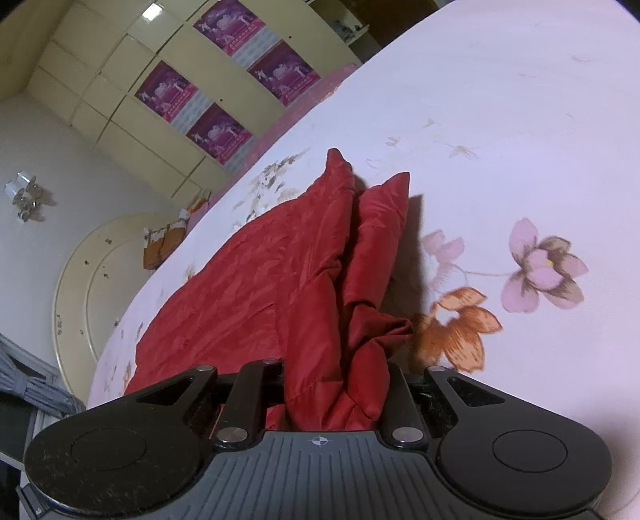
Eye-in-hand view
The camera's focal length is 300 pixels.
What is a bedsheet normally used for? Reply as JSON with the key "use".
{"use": "covering a mattress"}
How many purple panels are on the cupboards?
There are four purple panels on the cupboards.
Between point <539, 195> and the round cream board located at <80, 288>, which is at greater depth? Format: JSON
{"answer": "round cream board located at <80, 288>"}
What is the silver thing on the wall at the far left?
A wall light
